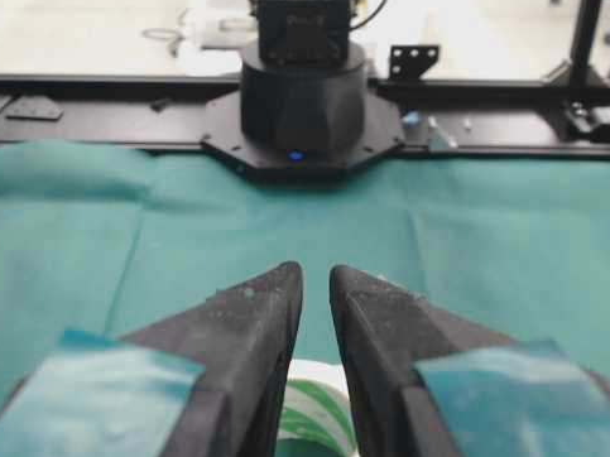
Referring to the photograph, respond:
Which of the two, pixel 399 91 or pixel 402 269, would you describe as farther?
pixel 399 91

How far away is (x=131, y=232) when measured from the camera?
0.666m

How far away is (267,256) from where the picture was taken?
2.097 ft

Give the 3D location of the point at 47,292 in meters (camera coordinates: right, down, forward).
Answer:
(-0.192, 0.048, 0.595)

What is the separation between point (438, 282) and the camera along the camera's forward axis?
2.019ft

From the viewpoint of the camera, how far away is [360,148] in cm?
75.4

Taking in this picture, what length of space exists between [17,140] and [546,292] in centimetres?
52.7

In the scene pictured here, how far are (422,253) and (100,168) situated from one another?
0.985ft

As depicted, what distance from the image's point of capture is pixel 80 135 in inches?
32.63

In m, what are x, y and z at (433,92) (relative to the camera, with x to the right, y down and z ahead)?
(0.143, -0.151, 0.898)

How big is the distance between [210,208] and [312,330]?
0.182 meters

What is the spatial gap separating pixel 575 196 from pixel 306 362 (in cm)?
37.6

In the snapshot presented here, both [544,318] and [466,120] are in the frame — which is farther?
[466,120]

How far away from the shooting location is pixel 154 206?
699 millimetres

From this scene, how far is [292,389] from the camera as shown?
0.459 m

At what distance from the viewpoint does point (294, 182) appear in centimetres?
73.2

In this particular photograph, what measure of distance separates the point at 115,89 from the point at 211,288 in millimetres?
399

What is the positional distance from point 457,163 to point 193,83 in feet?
1.047

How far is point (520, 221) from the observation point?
694mm

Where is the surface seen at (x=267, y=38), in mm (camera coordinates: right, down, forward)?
(-33, -167, 710)
